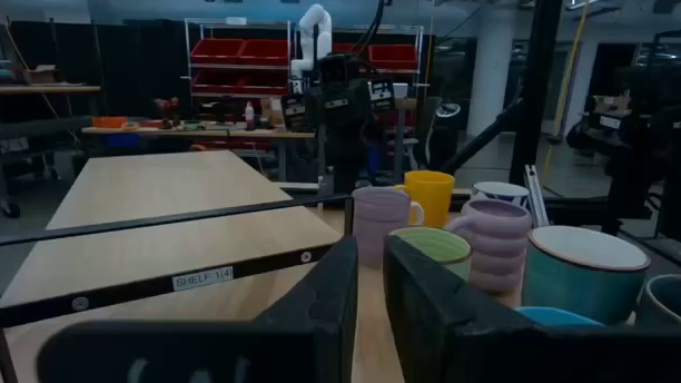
What depth does the camera see pixel (139, 95) at? (in m)

roughly 4.47 metres

Is pixel (36, 23) located more distant from the camera compared to pixel (69, 199)? True or false?

true

Judge whether pixel (259, 28) lies more than 3.1 metres away from the camera. True or false?

true

Estimate the camera's range to pixel (494, 53). (in m)

roughly 4.79 metres

Work out which of pixel (216, 87) and pixel (299, 305) is closer to the camera.

pixel (299, 305)

need distance pixel (139, 95) to pixel (69, 199)
(in m)

roughly 4.86 metres

